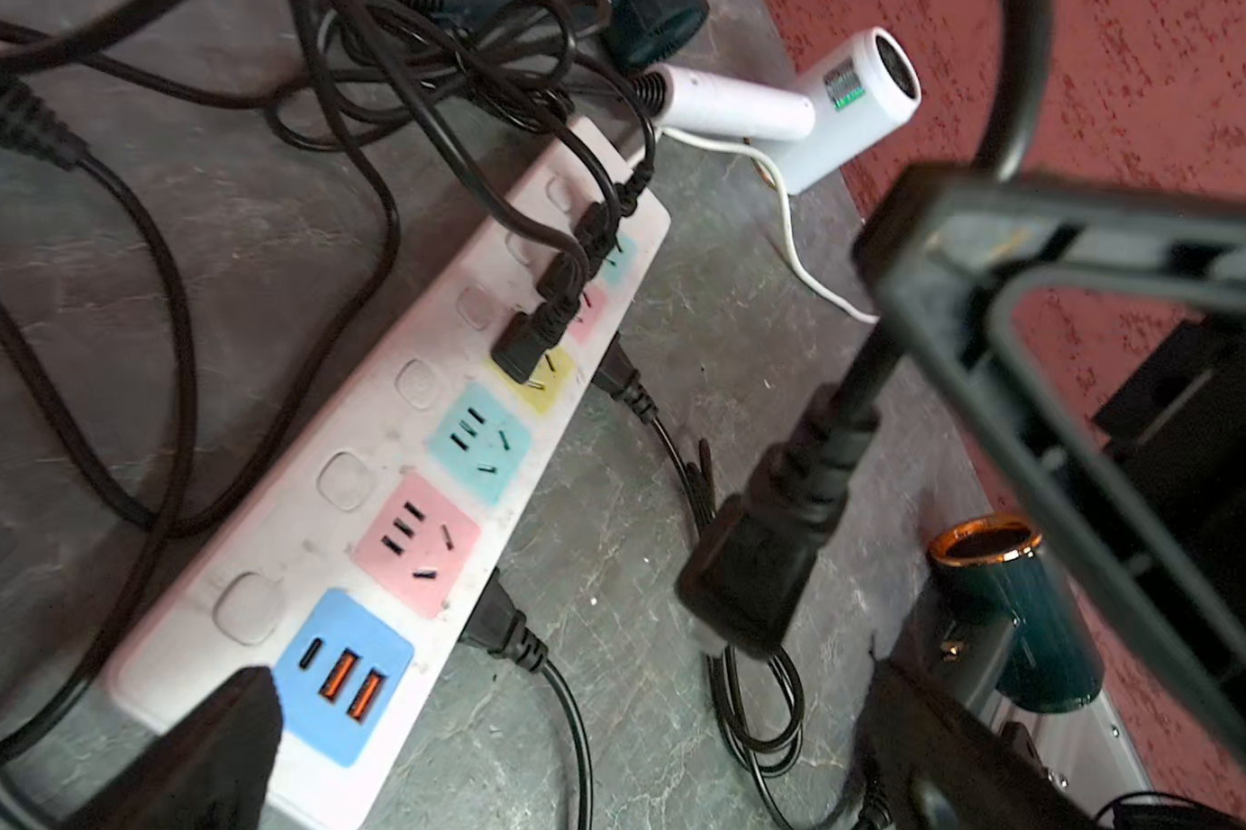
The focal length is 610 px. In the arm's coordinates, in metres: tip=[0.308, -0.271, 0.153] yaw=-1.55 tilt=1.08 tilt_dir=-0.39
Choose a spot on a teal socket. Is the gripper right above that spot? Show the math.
Teal socket: at (477, 448)
Where the gripper would land: (340, 688)
Error right in the picture ~ 0.037 m
Error up in the picture ~ 0.073 m
Picture right, in the arm's axes = (cos(yaw), sin(yaw)) = (cos(-1.55), sin(-1.55)) = (0.021, -1.000)
Picture up, in the arm's axes = (-sin(yaw), cos(yaw)) = (1.000, 0.021)
Move = error right * picture right + error up * picture up = 0.037 * (0.021, -1.000) + 0.073 * (1.000, 0.021) = (0.074, -0.035) m
Goal = tip + move = (0.308, -0.271) + (0.074, -0.035) = (0.382, -0.306) m
Length of the move = sqrt(0.074**2 + (-0.035)**2) = 0.082 m
Lined up (within 0.02 m)? 0.082 >= 0.02, so no
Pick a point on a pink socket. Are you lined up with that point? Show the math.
Pink socket: at (415, 543)
Where the gripper would land: (340, 688)
Error right in the picture ~ 0.018 m
Error up in the picture ~ 0.040 m
Picture right, in the arm's axes = (cos(yaw), sin(yaw)) = (cos(-1.55), sin(-1.55)) = (0.021, -1.000)
Picture up, in the arm's axes = (-sin(yaw), cos(yaw)) = (1.000, 0.021)
Move = error right * picture right + error up * picture up = 0.018 * (0.021, -1.000) + 0.040 * (1.000, 0.021) = (0.040, -0.017) m
Goal = tip + move = (0.308, -0.271) + (0.040, -0.017) = (0.348, -0.288) m
Length of the move = sqrt(0.040**2 + (-0.017)**2) = 0.043 m
Lined up (within 0.02 m)? 0.043 >= 0.02, so no
